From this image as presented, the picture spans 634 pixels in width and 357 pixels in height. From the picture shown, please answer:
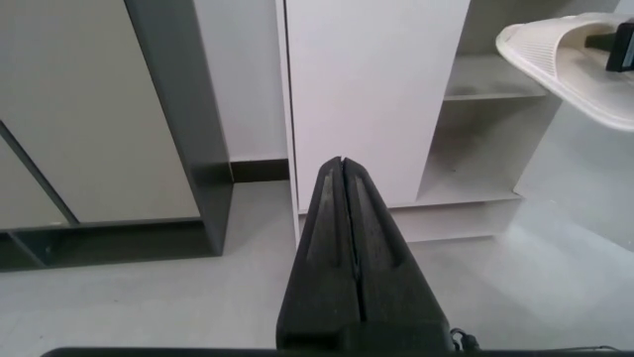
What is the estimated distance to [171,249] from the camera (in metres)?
0.649

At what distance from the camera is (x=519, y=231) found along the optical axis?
718mm

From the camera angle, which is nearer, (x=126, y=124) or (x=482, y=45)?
(x=126, y=124)

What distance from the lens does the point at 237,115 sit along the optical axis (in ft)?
2.360

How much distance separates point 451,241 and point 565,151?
27.8 cm

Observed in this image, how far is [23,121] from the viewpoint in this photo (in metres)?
0.424

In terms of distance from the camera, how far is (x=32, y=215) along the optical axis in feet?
1.751

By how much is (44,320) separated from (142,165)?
0.354m

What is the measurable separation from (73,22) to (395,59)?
0.377 metres

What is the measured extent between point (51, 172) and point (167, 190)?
16.5 centimetres

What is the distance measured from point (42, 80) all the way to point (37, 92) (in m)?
0.021

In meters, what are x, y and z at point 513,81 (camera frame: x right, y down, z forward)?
(0.329, -0.170, 0.535)

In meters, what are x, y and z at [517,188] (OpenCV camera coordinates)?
(0.385, 0.009, 0.613)

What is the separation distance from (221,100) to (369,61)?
1.273 ft

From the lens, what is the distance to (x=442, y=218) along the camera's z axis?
2.319ft

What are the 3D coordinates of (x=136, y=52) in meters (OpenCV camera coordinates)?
(-0.213, -0.157, 0.382)

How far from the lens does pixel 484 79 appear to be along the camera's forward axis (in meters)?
0.542

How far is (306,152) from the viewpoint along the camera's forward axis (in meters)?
0.505

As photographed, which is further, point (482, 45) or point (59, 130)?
point (482, 45)

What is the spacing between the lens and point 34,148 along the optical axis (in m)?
0.452

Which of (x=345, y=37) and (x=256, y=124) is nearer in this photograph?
(x=345, y=37)
